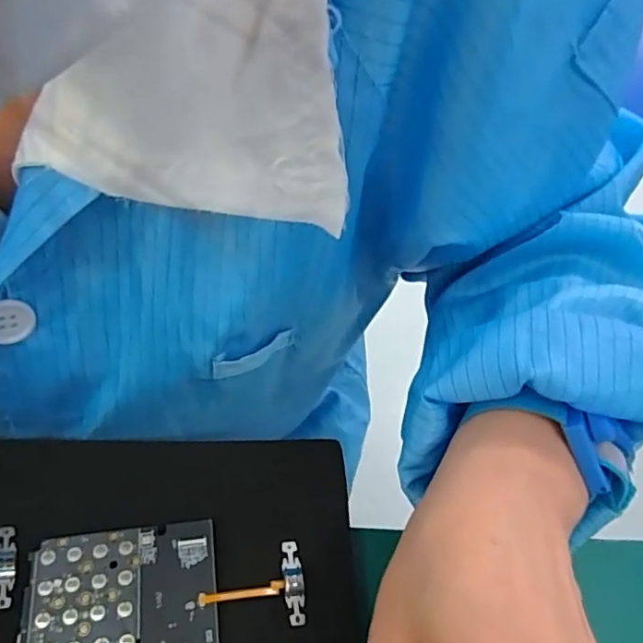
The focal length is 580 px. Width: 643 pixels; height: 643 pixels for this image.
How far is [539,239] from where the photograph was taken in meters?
0.28

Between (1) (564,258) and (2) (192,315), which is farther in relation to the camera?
(1) (564,258)

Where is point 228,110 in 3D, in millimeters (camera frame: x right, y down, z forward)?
(-29, -63, 184)

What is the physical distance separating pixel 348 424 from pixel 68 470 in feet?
0.77

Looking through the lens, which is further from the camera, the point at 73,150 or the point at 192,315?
the point at 192,315

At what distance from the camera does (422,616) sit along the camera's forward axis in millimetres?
155

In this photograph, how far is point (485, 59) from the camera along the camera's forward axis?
19.4 cm

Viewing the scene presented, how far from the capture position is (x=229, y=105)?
18.3cm

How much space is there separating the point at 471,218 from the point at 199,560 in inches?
7.15

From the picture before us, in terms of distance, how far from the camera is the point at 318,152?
0.18 m

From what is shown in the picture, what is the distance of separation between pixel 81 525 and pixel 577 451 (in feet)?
0.70

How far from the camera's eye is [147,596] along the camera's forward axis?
0.754 ft

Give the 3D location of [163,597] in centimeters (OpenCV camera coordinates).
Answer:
(-6.7, 11.7, 23.0)

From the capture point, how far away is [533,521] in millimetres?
173

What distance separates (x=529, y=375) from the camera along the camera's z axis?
191 millimetres

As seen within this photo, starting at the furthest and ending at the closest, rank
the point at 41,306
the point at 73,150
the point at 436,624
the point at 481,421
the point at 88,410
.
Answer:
the point at 88,410
the point at 41,306
the point at 481,421
the point at 73,150
the point at 436,624

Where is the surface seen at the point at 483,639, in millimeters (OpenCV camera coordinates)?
(42, 83, 142)

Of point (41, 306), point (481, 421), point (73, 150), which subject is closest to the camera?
point (73, 150)

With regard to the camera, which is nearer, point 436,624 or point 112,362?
point 436,624

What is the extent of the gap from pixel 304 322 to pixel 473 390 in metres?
0.09

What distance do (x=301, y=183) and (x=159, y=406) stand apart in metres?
0.14

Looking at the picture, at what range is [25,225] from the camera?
0.624 ft
